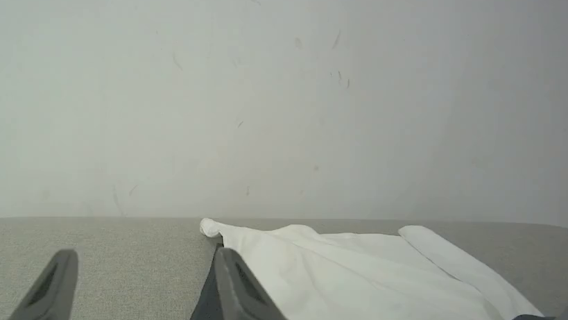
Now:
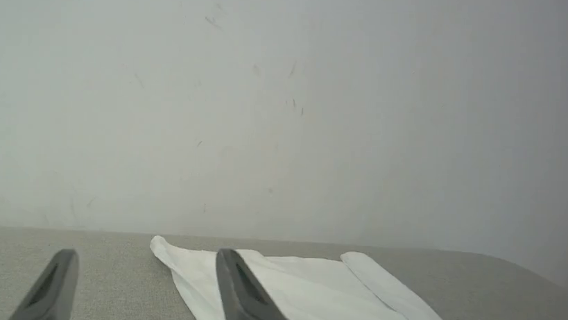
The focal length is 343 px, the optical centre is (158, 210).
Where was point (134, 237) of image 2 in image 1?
[181, 221]
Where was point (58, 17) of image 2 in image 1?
[94, 6]
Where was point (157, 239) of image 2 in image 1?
[205, 221]
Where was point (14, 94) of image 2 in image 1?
[54, 86]
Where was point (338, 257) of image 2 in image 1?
[396, 231]
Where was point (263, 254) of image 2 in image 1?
[317, 231]
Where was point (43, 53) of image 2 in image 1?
[81, 43]
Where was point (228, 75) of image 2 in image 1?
[267, 50]
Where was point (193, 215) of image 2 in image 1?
[235, 197]
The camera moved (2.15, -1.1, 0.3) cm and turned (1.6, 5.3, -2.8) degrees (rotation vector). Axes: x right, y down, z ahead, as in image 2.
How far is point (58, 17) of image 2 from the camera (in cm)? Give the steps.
Same point in image 1: (94, 6)
Lens distortion: small
Corrected for the turn = (94, 6) rotated by (-1.6, -5.3, 2.8) degrees = (72, 11)
Disparity in x = 72 - 58 = 14 px
Pixels from centre = 72 - 158 = -86 px
Depth = (focal length * move right - pixels from centre * move ahead) / disparity = (343 * 2.15 - (-86) * 0.3) / 14 = (737.45 - (-25.8)) / 14 = 763.25 / 14 = 54.5 cm
